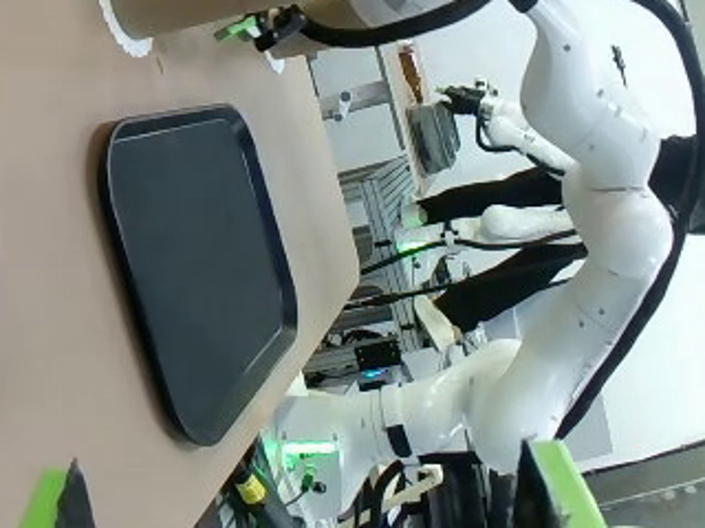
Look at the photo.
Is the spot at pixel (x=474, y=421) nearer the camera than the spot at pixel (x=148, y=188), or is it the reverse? the spot at pixel (x=148, y=188)
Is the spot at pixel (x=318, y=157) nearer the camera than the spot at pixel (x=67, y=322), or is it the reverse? the spot at pixel (x=67, y=322)
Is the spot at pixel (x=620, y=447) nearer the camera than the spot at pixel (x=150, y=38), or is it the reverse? the spot at pixel (x=150, y=38)
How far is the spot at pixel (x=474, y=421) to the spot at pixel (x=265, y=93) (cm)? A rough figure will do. 52 cm
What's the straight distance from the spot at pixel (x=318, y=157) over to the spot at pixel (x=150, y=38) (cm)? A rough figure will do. 55 cm
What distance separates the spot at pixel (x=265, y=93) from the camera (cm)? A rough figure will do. 102 cm
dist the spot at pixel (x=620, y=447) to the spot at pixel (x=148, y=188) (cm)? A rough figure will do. 314 cm
